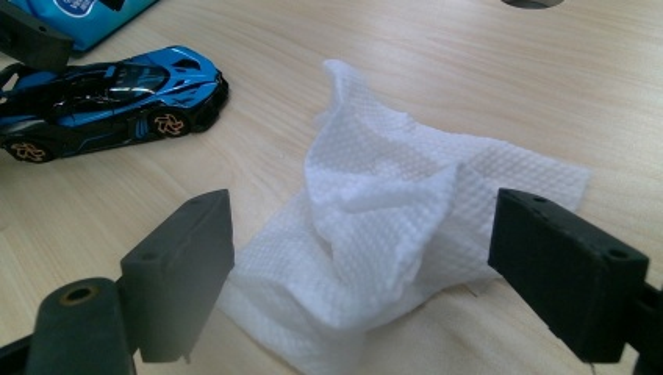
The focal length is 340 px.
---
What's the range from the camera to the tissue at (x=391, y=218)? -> about 4.7 in
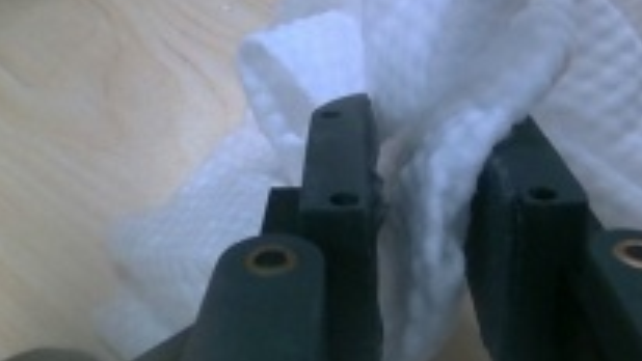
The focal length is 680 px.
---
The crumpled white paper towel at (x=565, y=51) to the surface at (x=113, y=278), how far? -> about 3.7 in
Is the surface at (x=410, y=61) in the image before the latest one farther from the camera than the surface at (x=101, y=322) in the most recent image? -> yep
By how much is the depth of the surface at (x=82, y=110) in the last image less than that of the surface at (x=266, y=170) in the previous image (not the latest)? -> 1.0 in
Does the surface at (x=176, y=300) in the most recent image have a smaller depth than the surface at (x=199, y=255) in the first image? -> nope
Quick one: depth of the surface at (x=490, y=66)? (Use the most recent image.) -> about 3.8 in
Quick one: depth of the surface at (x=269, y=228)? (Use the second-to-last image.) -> about 6.6 in
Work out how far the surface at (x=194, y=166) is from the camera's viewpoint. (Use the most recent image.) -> about 5.9 in
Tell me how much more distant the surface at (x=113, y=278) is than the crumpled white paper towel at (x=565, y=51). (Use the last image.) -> about 1.5 in
